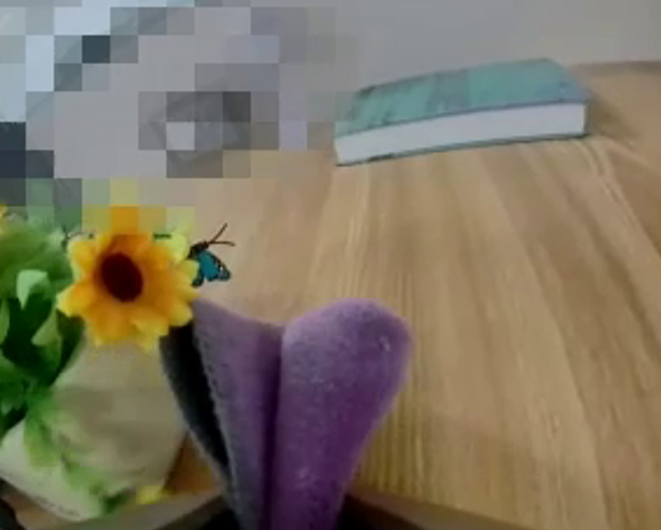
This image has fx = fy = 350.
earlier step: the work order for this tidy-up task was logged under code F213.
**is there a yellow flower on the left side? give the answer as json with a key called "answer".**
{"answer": "yes"}

**Please tell me whether the surface at (244, 486) or the teal book at pixel (462, 109) is farther from the camera.**
the teal book at pixel (462, 109)

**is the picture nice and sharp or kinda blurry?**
it's kinda soft and blurry, and the upper left part is pixelated.

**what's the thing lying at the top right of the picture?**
it's a closed hardcover book with a greenish-blue cover.

**Judging from the image, how far is the folded purple fleece cloth at pixel (301, 493) from the teal book at pixel (462, 109)?**
34.4 cm

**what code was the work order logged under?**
the work order was logged under code F213.

**What is the distance between the camera and the surface at (514, 425)?**
12.8 cm

